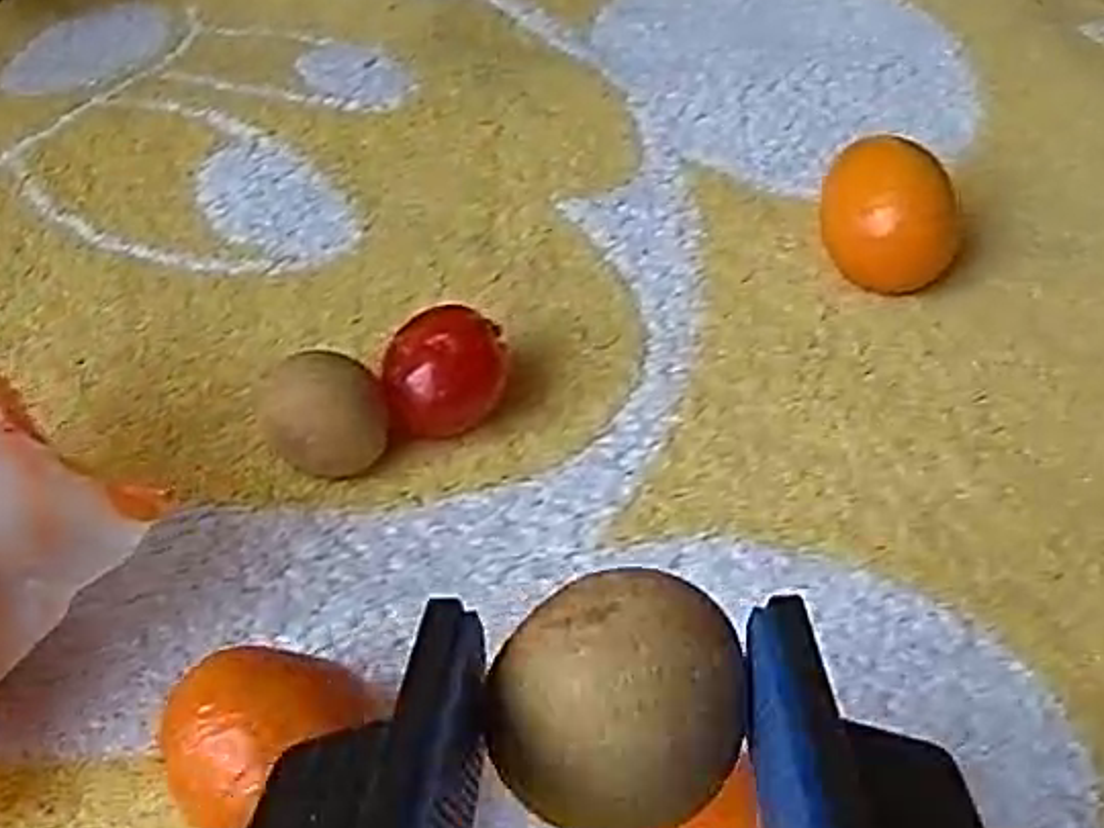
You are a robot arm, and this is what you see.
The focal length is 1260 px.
Query: In a mirrored, selfie-style preview of this shot, which way from the tan round fruit located at (620, 696) is the red cherry tomato located at (448, 362): left or right?
Result: Right
Query: If the camera faces along -z, as in OpenGL, which would have the smaller z coordinate, the red cherry tomato located at (448, 362) or the tan round fruit located at (620, 696)?
Result: The red cherry tomato
Query: In a depth visualization where nearer surfaces are drawn brighter, which would appear brighter, the tan round fruit located at (620, 696) or the red cherry tomato located at (448, 362)?
Result: The tan round fruit
Query: Which direction, left or right as seen in the image, should the red cherry tomato located at (448, 362) be nudged to get it closer to the tan round fruit located at (620, 696)?
Result: Right
Query: Suppose the gripper picks items starting from the bottom of the frame and working up. Which of the tan round fruit located at (620, 696) or the red cherry tomato located at (448, 362) does it pick second?
Result: The red cherry tomato
